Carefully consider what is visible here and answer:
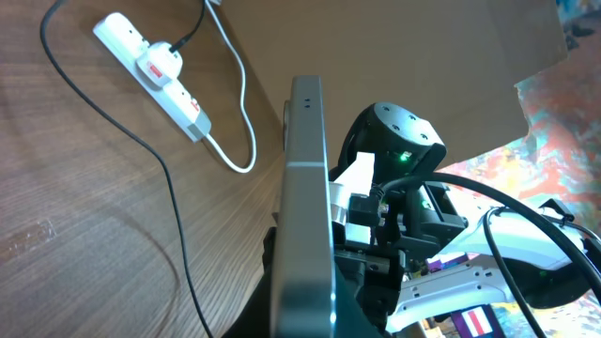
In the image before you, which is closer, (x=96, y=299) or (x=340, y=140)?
(x=96, y=299)

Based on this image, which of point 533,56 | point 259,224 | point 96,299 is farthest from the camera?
point 533,56

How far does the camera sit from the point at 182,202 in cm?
41.6

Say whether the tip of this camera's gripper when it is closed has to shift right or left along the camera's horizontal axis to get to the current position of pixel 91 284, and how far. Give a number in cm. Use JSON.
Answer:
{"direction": "left", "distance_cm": 18.6}

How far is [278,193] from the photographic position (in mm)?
730

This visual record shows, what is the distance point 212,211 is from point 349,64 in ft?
1.988

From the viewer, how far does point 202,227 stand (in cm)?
43.3

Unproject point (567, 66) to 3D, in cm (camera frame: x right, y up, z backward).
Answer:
(177.9, 69.1, -201.0)

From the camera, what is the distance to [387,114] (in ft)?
0.807

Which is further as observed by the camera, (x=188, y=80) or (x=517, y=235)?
(x=188, y=80)

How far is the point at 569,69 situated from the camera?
201.4 centimetres

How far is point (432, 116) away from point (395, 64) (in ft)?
0.610

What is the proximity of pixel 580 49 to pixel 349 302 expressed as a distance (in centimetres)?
276.3

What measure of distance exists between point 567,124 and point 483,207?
2462mm

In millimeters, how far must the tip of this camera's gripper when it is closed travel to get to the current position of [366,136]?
168

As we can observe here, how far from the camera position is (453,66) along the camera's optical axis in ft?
2.718

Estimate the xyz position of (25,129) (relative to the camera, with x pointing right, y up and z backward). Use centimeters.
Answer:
(-24.7, 3.6, -27.0)

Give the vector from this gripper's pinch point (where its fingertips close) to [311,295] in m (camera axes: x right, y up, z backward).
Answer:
(0.003, 0.008, 0.033)

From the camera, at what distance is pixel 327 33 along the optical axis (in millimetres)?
853

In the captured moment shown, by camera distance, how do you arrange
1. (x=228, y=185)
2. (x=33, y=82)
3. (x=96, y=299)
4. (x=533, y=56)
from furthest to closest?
(x=533, y=56) > (x=228, y=185) > (x=33, y=82) > (x=96, y=299)

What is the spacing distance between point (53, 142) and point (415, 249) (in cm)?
35.4

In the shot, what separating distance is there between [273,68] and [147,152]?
0.599 metres

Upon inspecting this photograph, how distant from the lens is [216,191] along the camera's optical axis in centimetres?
50.3

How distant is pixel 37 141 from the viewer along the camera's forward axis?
27.5 centimetres

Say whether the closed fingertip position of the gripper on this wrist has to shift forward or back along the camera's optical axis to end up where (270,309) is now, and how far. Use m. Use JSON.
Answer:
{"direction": "back", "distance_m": 0.033}

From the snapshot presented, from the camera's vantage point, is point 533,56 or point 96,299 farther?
point 533,56

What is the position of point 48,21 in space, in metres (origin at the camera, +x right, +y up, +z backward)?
(-0.282, 0.166, -0.336)
